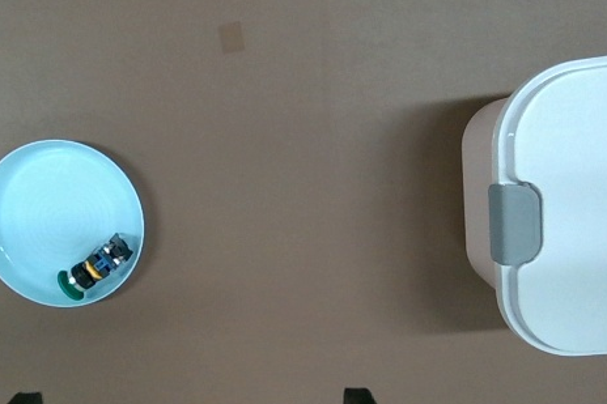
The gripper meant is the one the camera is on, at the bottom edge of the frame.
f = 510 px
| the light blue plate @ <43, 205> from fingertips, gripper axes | 20 cm left, 3 cm up, 40 cm forward |
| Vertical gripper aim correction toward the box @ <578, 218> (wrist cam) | up |
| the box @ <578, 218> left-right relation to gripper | right |
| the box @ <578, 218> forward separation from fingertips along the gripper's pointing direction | 23 cm |
